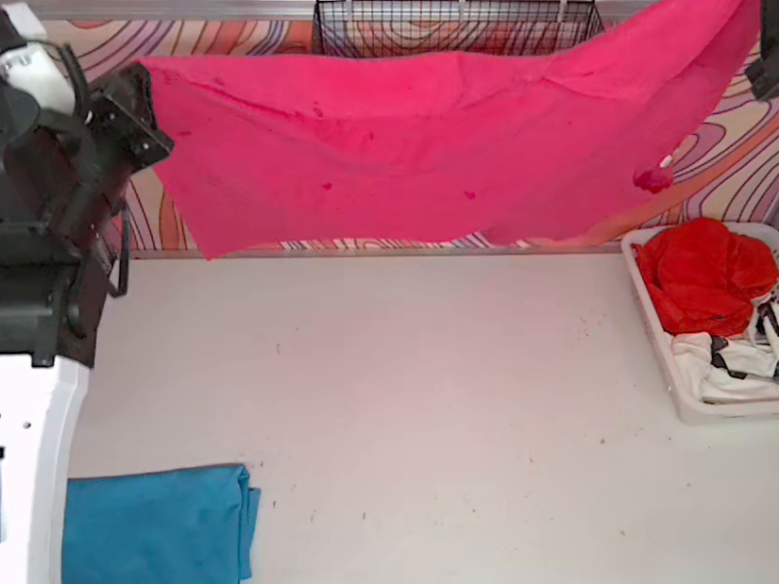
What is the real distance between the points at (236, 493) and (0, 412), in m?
0.528
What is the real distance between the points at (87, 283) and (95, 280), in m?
0.012
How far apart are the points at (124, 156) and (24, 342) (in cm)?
18.1
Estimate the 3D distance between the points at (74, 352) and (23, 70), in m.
0.216
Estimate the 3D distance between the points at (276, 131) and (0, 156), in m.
0.393
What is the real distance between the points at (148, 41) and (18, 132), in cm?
65.3
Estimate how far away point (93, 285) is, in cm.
46.5
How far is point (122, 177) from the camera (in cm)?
54.4
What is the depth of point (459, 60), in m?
0.715
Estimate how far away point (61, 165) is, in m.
0.450
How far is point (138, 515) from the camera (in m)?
0.906
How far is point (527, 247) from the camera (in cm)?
129.4
